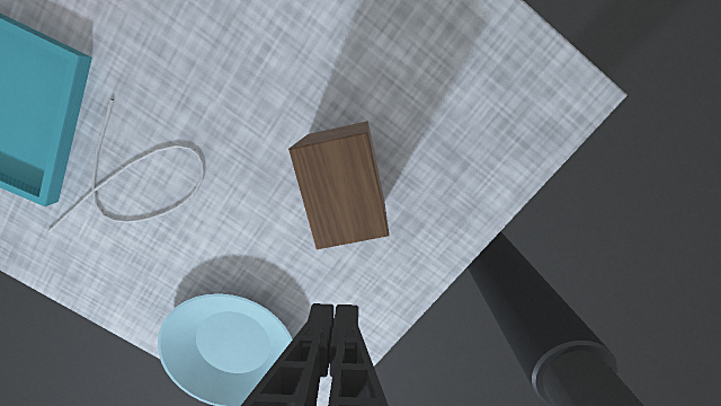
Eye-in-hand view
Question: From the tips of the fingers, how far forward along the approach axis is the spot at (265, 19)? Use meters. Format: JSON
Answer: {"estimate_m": 0.225}

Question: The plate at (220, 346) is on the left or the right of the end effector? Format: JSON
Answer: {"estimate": "left"}

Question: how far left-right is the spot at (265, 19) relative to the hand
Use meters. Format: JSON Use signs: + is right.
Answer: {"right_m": -0.077}

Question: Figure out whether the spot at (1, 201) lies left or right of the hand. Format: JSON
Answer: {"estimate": "left"}

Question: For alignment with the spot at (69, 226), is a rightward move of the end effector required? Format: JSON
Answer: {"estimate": false}

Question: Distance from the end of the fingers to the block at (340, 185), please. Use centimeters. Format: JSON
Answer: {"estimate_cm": 13.9}

